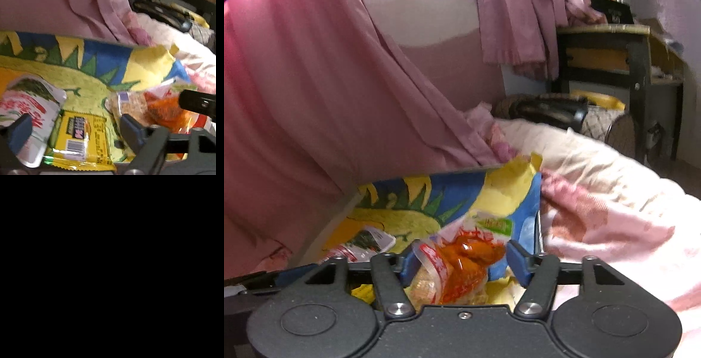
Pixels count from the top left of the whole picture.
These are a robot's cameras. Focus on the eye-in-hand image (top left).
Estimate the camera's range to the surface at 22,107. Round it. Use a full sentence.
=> The distance from the camera to the surface at 22,107 is 8 inches.
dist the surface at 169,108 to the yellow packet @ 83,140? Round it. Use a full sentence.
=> From the surface at 169,108 to the yellow packet @ 83,140 it is 4 inches.
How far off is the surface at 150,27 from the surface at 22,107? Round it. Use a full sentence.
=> In the real scene, the surface at 22,107 and the surface at 150,27 are separated by 14 inches, point to point.
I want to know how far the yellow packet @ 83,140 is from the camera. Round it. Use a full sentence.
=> Relative to the camera, the yellow packet @ 83,140 sits at a depth of 7 inches.
